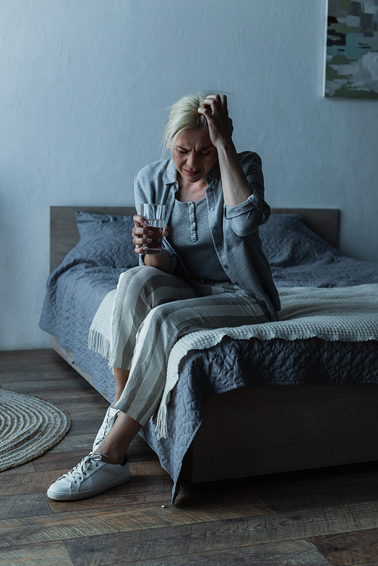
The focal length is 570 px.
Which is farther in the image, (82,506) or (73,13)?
(73,13)

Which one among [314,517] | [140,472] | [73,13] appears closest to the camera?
[314,517]

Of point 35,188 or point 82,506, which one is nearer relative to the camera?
point 82,506

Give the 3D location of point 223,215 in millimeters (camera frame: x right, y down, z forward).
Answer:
(98, -191, 1612)

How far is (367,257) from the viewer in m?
3.75

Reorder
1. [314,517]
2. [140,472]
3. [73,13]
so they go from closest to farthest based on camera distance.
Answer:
[314,517]
[140,472]
[73,13]

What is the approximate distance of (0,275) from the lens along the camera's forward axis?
3.04 m

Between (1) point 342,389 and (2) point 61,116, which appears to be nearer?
(1) point 342,389

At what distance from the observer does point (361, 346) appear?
1491mm

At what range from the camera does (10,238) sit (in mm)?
3049

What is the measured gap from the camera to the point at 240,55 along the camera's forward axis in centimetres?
332

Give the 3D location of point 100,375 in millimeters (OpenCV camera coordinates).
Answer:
(-317, 329, 2021)

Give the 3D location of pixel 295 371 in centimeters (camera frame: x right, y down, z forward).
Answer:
(27, 22, 142)

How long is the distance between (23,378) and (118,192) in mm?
1204

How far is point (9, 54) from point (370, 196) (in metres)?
2.33

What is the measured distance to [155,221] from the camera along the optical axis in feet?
4.98

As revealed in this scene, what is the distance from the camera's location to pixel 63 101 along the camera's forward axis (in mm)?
3055

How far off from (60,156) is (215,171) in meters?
1.66

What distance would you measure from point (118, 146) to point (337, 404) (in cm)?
214

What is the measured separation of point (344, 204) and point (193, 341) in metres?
2.57

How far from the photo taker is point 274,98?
3.41 metres

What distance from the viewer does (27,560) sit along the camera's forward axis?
3.63ft

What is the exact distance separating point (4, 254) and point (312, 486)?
216cm
